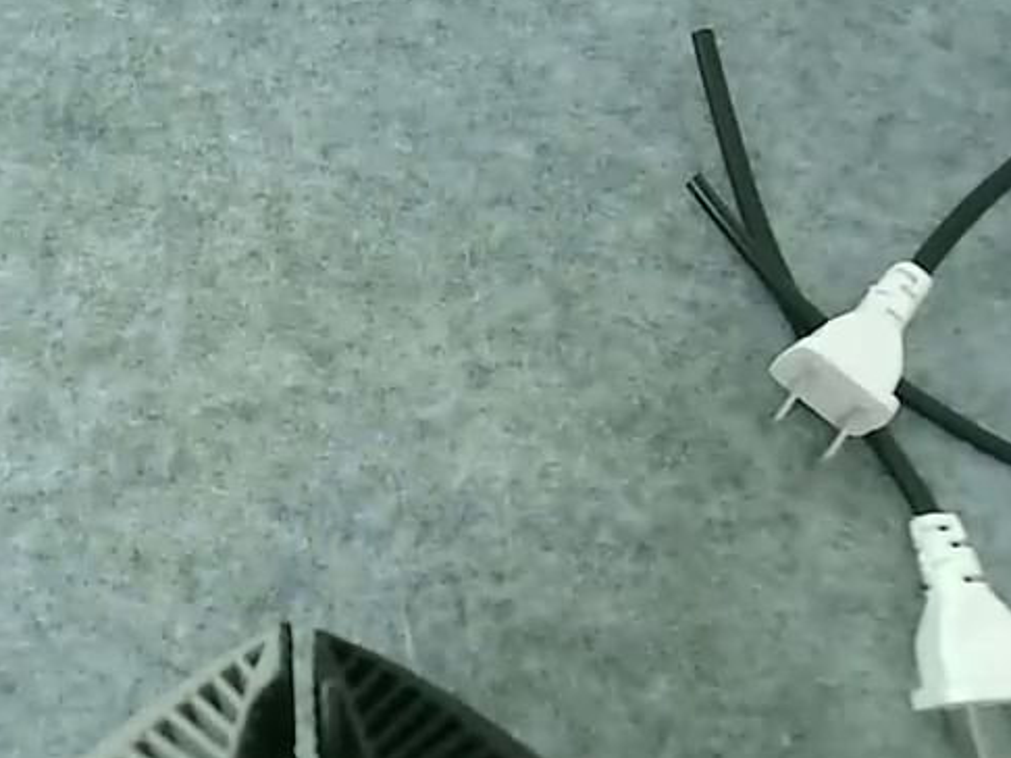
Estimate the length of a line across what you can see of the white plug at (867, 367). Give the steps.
Physical size: about 2.2 cm
Endpoints: (830, 320), (898, 407)
Apparent size = sqrt((898 - 830)^2 + (407 - 320)^2) = 110 px
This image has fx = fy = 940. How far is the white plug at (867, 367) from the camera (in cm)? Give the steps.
Depth = focal length * physical size / apparent size = 940 * 2.2 / 110 = 18.8 cm
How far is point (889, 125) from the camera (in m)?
0.239
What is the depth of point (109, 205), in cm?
22.2
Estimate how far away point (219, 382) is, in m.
0.206
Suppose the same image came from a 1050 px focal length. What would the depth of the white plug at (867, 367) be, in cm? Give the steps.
Depth = focal length * physical size / apparent size = 1050 * 2.2 / 110 = 21.0 cm
